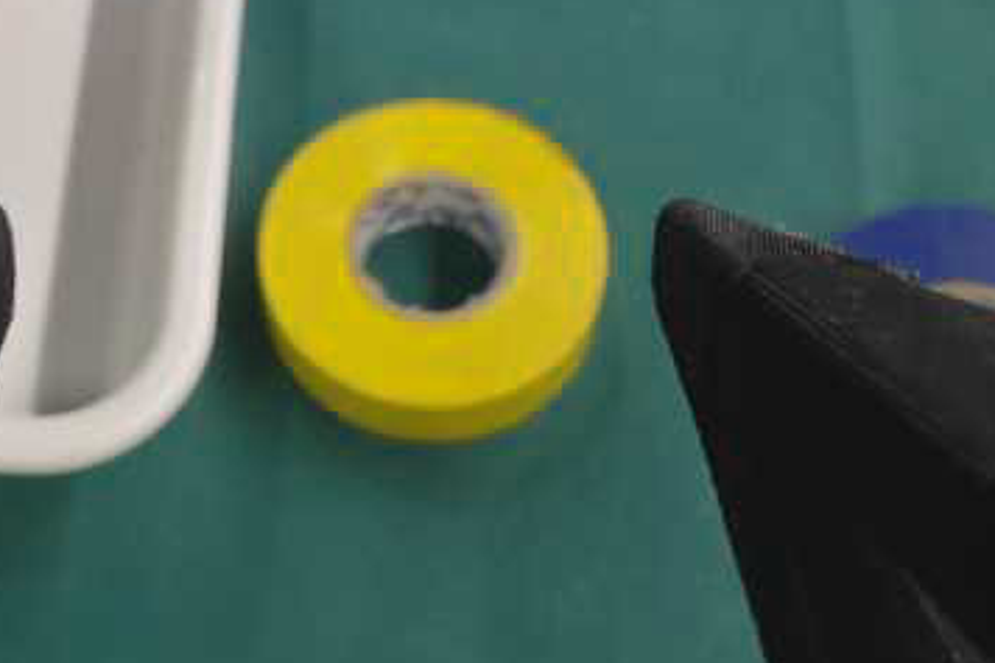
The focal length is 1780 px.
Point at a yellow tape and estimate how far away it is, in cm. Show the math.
Location: (454, 376)
Opposite edges: (261, 271), (605, 271)
Size in pixels = 605 - 261 = 344 px
Real size ≈ 7.3 cm
Distance from the camera = focal length * real size / size in pixels = 1780 * 7.3 / 344 = 37.8 cm
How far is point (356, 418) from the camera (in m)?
0.38
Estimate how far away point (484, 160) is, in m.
0.39
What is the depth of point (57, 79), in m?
0.42
